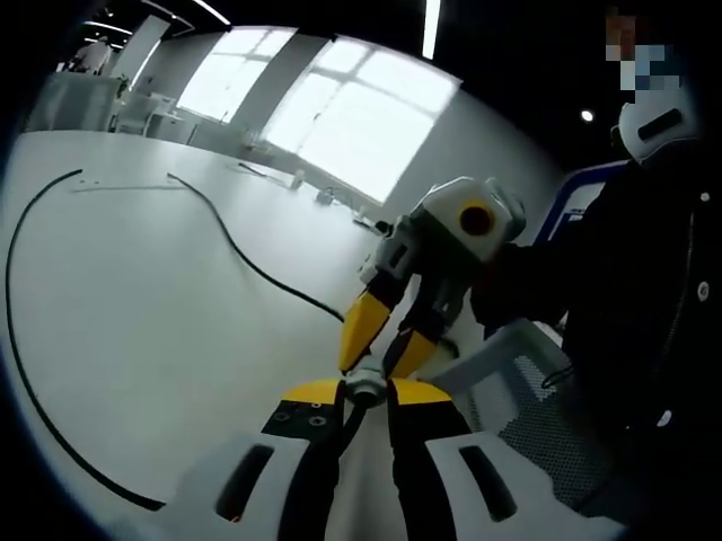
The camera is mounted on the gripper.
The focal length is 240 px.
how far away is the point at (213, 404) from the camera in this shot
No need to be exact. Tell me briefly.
Around 125 millimeters.

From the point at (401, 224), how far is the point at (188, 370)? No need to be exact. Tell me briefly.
Roughly 207 millimeters.

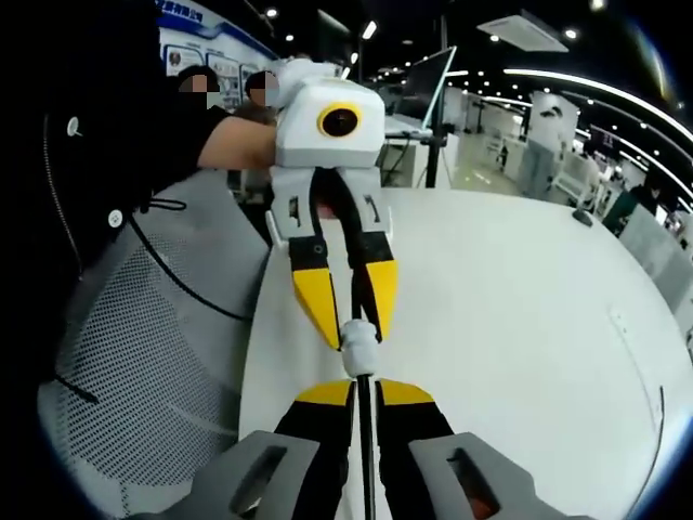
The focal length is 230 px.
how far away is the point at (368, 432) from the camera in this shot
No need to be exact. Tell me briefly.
Around 95 millimeters.

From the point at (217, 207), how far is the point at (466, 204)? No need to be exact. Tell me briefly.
Roughly 501 millimeters.

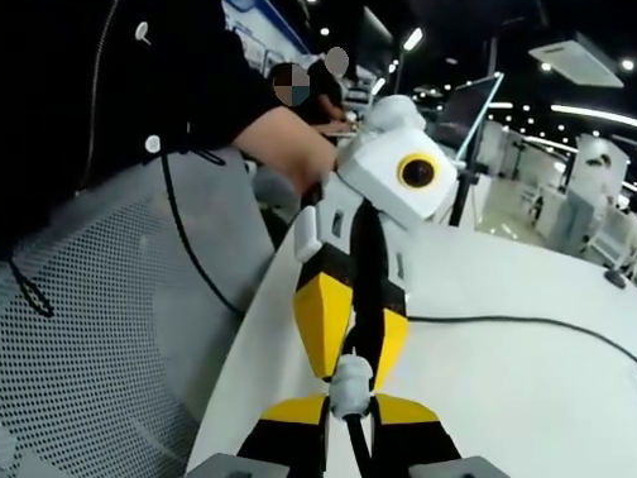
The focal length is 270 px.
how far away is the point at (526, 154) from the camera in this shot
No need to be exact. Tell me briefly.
Around 3945 millimeters.

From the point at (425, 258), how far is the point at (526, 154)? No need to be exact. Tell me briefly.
Roughly 5550 millimeters.

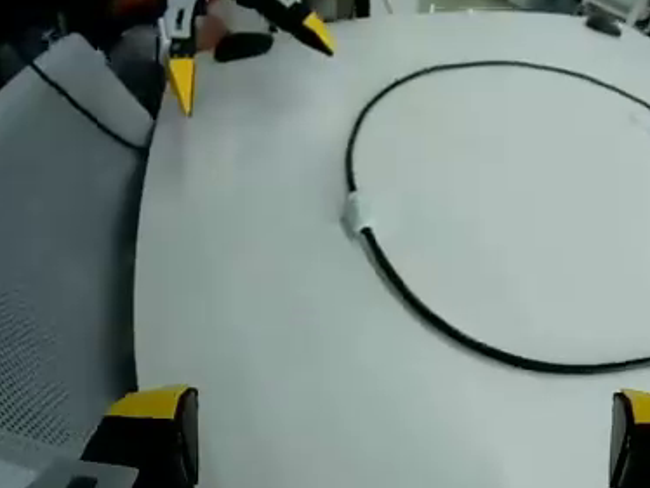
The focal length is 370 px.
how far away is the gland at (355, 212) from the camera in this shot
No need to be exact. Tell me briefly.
Around 257 millimeters.

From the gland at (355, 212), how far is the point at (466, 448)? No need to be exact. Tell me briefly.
Roughly 169 millimeters.

